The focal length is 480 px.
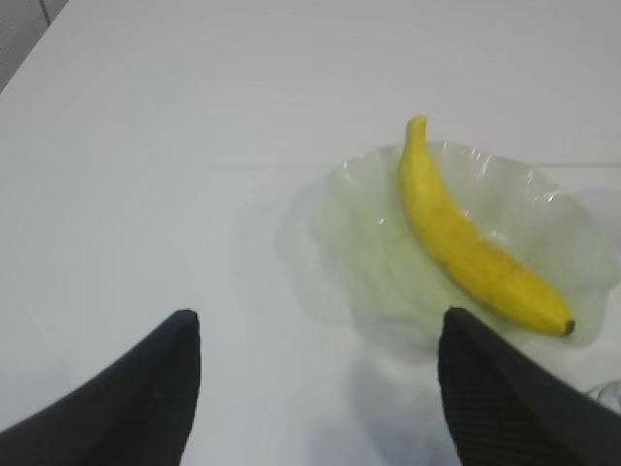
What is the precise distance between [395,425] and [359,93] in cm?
40.6

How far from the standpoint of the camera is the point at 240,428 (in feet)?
0.974

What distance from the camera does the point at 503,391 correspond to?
0.276 ft

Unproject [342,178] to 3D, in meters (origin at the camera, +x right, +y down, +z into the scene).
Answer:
(0.029, -0.036, 0.429)

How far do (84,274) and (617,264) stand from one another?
1.297 feet

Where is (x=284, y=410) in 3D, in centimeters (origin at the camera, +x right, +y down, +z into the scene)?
(-1.6, 12.3, 30.7)

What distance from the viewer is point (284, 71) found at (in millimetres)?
619

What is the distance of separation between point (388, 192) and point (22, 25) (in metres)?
0.627

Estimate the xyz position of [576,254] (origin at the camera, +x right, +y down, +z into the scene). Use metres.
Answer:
(0.205, 0.029, 0.371)

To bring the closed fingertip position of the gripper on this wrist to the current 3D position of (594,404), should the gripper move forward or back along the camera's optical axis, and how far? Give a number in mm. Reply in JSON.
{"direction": "back", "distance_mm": 44}

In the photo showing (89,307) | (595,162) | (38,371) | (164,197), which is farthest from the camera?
(595,162)

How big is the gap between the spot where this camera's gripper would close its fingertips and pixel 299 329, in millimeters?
233

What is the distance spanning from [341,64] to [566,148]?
0.295 m

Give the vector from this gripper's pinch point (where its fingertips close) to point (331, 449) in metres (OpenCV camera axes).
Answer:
(0.011, 0.109, 0.171)

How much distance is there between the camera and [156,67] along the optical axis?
23.79 inches

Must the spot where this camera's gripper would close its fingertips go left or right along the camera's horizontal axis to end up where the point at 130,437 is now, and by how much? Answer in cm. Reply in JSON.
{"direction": "left", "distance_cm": 3.2}

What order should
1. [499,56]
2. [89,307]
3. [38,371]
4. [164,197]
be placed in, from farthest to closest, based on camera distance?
1. [499,56]
2. [164,197]
3. [89,307]
4. [38,371]

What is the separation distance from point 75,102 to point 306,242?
0.326m

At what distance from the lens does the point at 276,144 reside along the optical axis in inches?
20.02

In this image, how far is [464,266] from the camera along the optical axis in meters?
0.366

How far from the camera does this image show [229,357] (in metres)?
0.329

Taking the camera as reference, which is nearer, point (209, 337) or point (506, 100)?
point (209, 337)

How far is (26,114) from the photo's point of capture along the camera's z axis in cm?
51.5

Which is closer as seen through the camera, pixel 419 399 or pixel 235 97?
pixel 419 399

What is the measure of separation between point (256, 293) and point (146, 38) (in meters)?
0.458

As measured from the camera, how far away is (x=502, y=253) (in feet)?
1.201

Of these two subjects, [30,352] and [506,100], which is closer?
[30,352]
